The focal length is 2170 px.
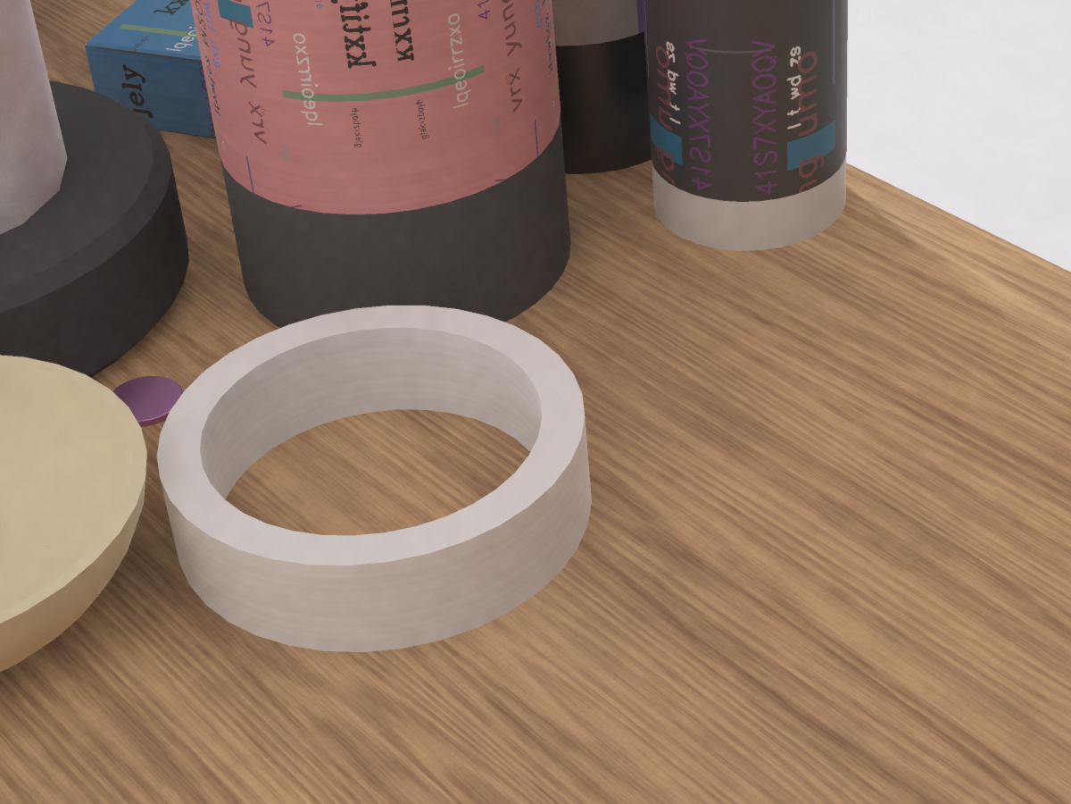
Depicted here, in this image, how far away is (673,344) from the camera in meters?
0.538

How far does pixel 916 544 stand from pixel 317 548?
0.130 m

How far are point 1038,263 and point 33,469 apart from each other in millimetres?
255

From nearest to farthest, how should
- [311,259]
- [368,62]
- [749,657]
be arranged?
[749,657], [368,62], [311,259]

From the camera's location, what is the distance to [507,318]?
55.2cm

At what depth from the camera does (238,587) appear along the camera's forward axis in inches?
17.99

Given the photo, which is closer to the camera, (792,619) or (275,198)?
(792,619)

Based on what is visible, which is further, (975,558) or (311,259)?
(311,259)

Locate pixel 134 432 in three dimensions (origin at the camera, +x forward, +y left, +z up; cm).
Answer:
(47.1, 8.7, -0.7)

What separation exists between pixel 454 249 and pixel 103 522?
4.43 inches

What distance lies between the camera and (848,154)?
2.040 metres

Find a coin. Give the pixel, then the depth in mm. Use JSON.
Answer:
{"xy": [149, 397], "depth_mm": 533}

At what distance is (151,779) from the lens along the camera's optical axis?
431mm

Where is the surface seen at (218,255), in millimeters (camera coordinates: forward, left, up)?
(588, 86, 40)

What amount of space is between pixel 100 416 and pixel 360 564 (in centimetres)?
8.1

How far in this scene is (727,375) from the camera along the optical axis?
526 mm

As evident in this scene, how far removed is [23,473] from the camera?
49.8cm

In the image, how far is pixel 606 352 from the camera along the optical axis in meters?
0.537
